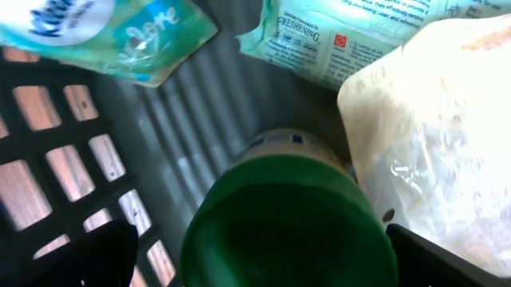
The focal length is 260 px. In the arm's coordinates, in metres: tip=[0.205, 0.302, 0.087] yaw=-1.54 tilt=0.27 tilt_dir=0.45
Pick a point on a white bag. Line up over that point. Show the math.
White bag: pixel (439, 136)
Where the gripper would land: (253, 235)
Offset right in the picture ≈ 0.070 m
Offset up in the picture ≈ 0.036 m
Picture right, in the arm's axes = (cos(yaw), sin(yaw)) = (cos(-1.54), sin(-1.54)) = (0.031, -1.000)
Picture up, in the arm's axes = (-sin(yaw), cos(yaw)) = (1.000, 0.031)
Move = offset right × picture right + offset up × picture up = 0.070 × (0.031, -1.000) + 0.036 × (1.000, 0.031) = (0.038, -0.069) m
Target = tip + move = (0.205, 0.302) + (0.038, -0.069) = (0.243, 0.233) m
Length of the move = √(0.038² + (-0.069)²) = 0.079 m
Already lined up (within 0.02 m)? 0.079 ≥ 0.02, so no
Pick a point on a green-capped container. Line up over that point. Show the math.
Green-capped container: pixel (275, 202)
Where the gripper would land: (253, 235)
Offset right in the picture ≈ 0.008 m
Offset up in the picture ≈ 0.022 m
Picture right, in the arm's axes = (cos(yaw), sin(yaw)) = (cos(-1.54), sin(-1.54)) = (0.031, -1.000)
Picture up, in the arm's axes = (-sin(yaw), cos(yaw)) = (1.000, 0.031)
Move = offset right × picture right + offset up × picture up = 0.008 × (0.031, -1.000) + 0.022 × (1.000, 0.031) = (0.022, -0.007) m
Target = tip + move = (0.205, 0.302) + (0.022, -0.007) = (0.227, 0.295) m
Length of the move = √(0.022² + (-0.007)²) = 0.023 m
Already lined up (within 0.02 m)? 0.023 ≥ 0.02, so no
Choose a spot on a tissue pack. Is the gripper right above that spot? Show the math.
Tissue pack: pixel (104, 29)
Where the gripper would land: (253, 235)
Offset right in the picture ≈ -0.060 m
Offset up in the picture ≈ 0.075 m
Picture right, in the arm's axes = (cos(yaw), sin(yaw)) = (cos(-1.54), sin(-1.54)) = (0.031, -1.000)
Picture up, in the arm's axes = (-sin(yaw), cos(yaw)) = (1.000, 0.031)
Move = offset right × picture right + offset up × picture up = -0.060 × (0.031, -1.000) + 0.075 × (1.000, 0.031) = (0.073, 0.062) m
Target = tip + move = (0.205, 0.302) + (0.073, 0.062) = (0.278, 0.364) m
Length of the move = √(0.073² + 0.062²) = 0.096 m
Lined up (within 0.02 m)? 0.096 ≥ 0.02, so no
